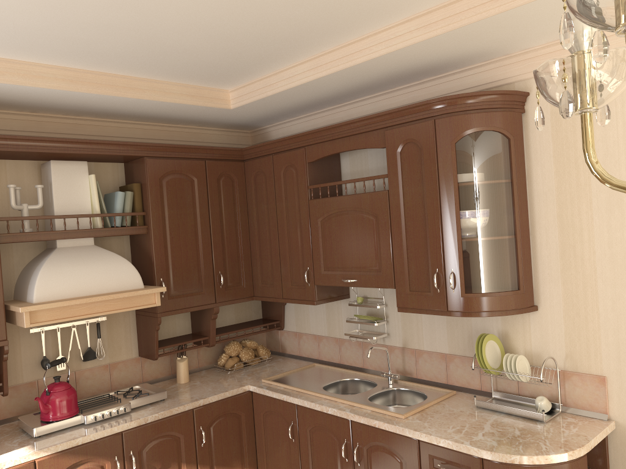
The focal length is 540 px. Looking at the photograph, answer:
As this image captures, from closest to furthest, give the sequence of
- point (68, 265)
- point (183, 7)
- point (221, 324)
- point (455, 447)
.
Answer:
1. point (183, 7)
2. point (455, 447)
3. point (68, 265)
4. point (221, 324)

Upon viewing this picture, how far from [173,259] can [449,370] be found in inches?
67.6

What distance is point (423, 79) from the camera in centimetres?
288

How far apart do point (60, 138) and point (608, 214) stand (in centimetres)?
265

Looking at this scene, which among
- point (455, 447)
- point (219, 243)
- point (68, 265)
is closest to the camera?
point (455, 447)

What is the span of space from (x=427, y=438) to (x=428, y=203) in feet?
3.50

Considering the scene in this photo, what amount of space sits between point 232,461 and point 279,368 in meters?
0.67

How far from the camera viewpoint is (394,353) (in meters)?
3.19

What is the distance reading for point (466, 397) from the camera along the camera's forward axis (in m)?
2.77

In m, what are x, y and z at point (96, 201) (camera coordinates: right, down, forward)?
(-1.22, -0.18, 3.05)

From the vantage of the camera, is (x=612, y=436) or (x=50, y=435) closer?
(x=612, y=436)

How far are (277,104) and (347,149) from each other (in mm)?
557

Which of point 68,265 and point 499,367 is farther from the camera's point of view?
point 68,265

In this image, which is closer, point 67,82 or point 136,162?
point 67,82

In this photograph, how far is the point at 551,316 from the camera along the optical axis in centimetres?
251

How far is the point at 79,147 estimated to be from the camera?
2894 mm

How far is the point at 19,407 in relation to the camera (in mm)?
2932

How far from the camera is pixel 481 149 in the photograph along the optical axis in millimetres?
2471

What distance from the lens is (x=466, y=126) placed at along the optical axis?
8.09 feet

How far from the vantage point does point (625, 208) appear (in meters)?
2.26

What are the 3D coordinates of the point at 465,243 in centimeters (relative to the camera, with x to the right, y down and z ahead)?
(71, 4, 251)

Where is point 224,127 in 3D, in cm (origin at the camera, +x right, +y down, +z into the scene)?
(-63, -75, 383)

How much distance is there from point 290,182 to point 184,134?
88 centimetres
